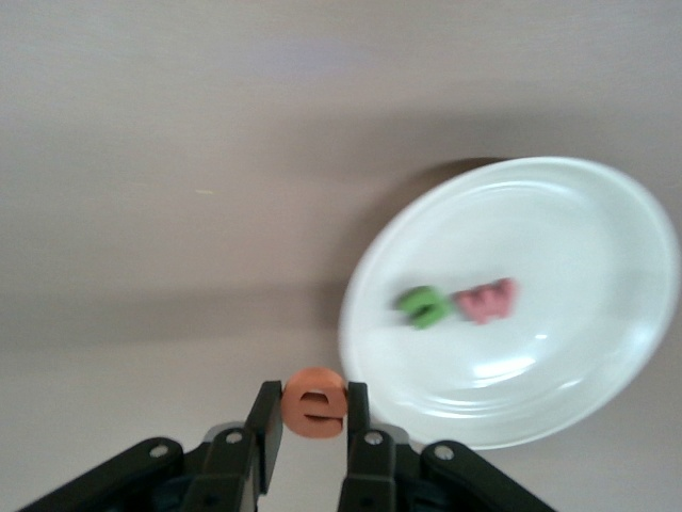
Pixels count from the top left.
Input: Depth estimate for the point at (263,28), please. Report lengths in inches.
Output: 7.7 inches
Input: Is the point at (107,96) nearer to the point the photo was taken from than the point at (152,361)? Return a boolean.
Output: true
Input: Could you estimate how far the point at (189,310) is from the camera (inches)?
Output: 9.8 inches
Input: Find which of the point at (445,122) and the point at (512,370) lies farther from the camera.
Output: the point at (512,370)
Input: Estimate the distance from the camera to the point at (651,136). Report lengths in inches.
Output: 9.1 inches
